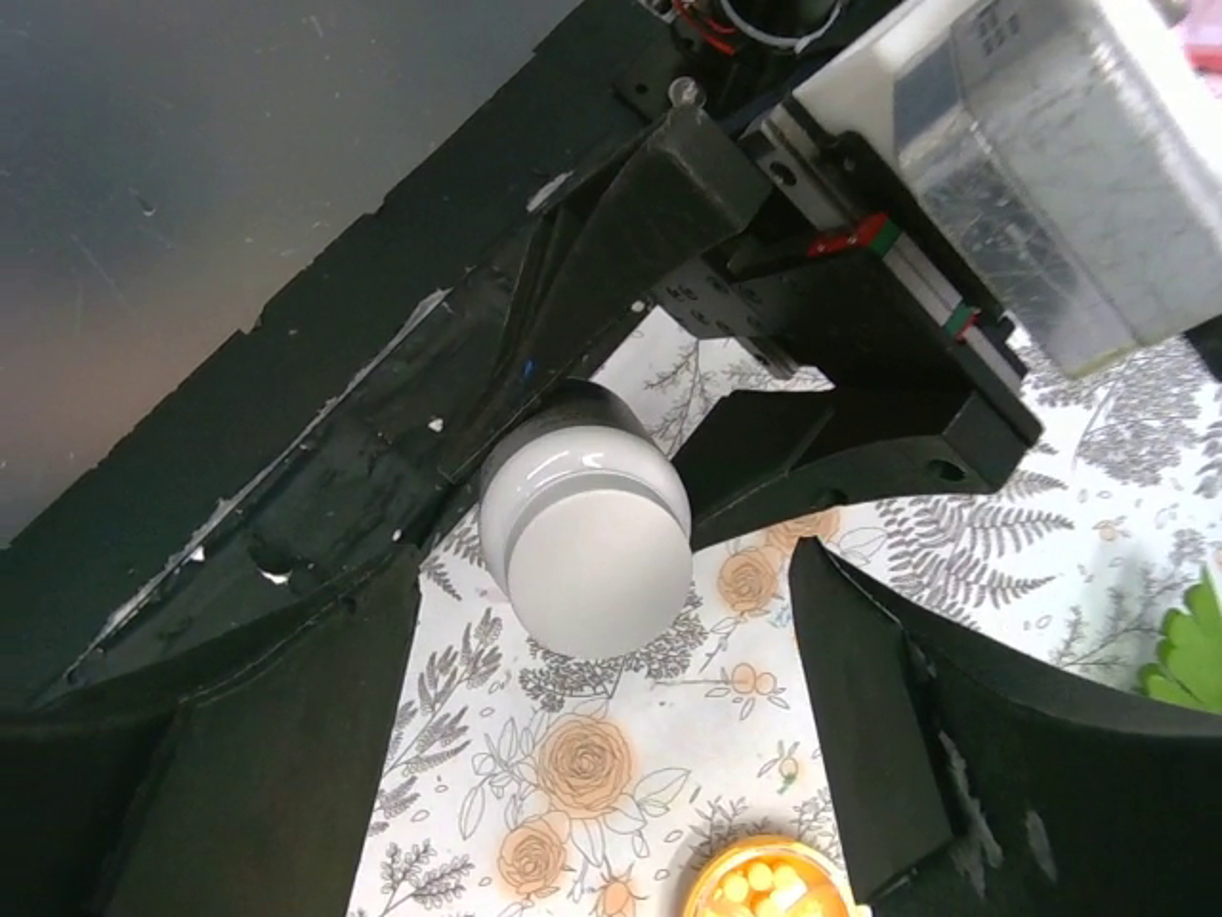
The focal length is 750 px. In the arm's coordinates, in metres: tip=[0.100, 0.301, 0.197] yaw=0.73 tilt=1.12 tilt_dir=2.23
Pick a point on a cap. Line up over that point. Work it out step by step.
Cap: at (583, 545)
Where the gripper would land: (602, 565)
Gap right in the image ~ -0.004 m
Gap up in the image ~ 0.004 m
Image right, in the arm's axes = (cos(yaw), sin(yaw)) = (cos(0.73), sin(0.73)) = (0.745, 0.667)
Image up, in the arm's axes = (-sin(yaw), cos(yaw)) = (-0.667, 0.745)
Move = gap right * image right + gap up * image up = -0.004 * (0.745, 0.667) + 0.004 * (-0.667, 0.745) = (-0.006, 0.000) m
Target = tip + move = (0.100, 0.301) + (-0.006, 0.000) = (0.094, 0.301) m
Length of the move = sqrt((-0.006)**2 + 0.000**2) = 0.006 m
Already lined up (within 0.02 m)? 0.006 < 0.02, so yes
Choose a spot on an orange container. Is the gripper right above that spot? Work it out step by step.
Orange container: at (699, 883)
Where the gripper would land: (602, 565)
Gap right in the image ~ 0.061 m
Gap up in the image ~ -0.104 m
Image right, in the arm's axes = (cos(yaw), sin(yaw)) = (cos(0.73), sin(0.73)) = (0.745, 0.667)
Image up, in the arm's axes = (-sin(yaw), cos(yaw)) = (-0.667, 0.745)
Move = gap right * image right + gap up * image up = 0.061 * (0.745, 0.667) + (-0.104) * (-0.667, 0.745) = (0.115, -0.037) m
Target = tip + move = (0.100, 0.301) + (0.115, -0.037) = (0.215, 0.264) m
Length of the move = sqrt(0.115**2 + (-0.037)**2) = 0.121 m
Lined up (within 0.02 m)? 0.121 >= 0.02, so no
